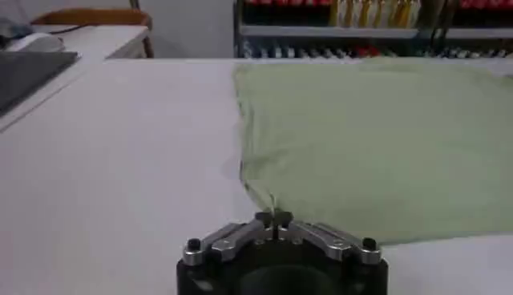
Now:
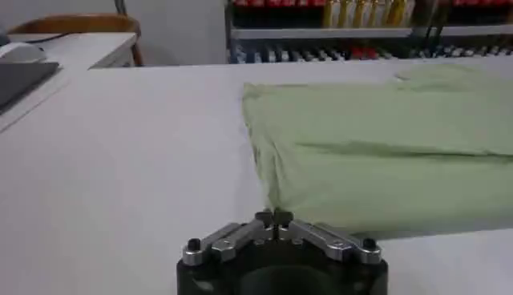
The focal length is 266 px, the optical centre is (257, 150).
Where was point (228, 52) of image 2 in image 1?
[235, 48]
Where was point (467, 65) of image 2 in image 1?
[460, 66]
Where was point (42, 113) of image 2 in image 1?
[63, 96]
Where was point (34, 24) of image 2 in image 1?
[52, 16]
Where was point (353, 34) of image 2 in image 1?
[358, 33]
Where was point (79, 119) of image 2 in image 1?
[96, 102]
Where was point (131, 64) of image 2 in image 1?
[143, 56]
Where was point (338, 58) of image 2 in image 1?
[344, 56]
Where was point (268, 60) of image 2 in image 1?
[274, 56]
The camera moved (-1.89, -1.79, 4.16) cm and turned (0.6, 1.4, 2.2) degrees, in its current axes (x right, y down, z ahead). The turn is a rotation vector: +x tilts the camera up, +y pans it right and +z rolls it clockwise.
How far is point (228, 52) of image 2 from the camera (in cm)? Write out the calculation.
Same point in image 1: (235, 48)
Lens distortion: small
Corrected for the turn = (235, 48) rotated by (-0.6, -1.4, -2.2) degrees = (225, 52)
Shift in x = 225 − 228 = -3 px, too small to triangulate
Depth by eye ≈ 117.7 cm
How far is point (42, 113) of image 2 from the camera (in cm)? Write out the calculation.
Same point in image 1: (63, 96)
Lens distortion: small
Corrected for the turn = (63, 96) rotated by (-0.6, -1.4, -2.2) degrees = (51, 106)
Shift in x = 51 − 42 = 9 px, too small to triangulate
Depth by eye ≈ 39.3 cm
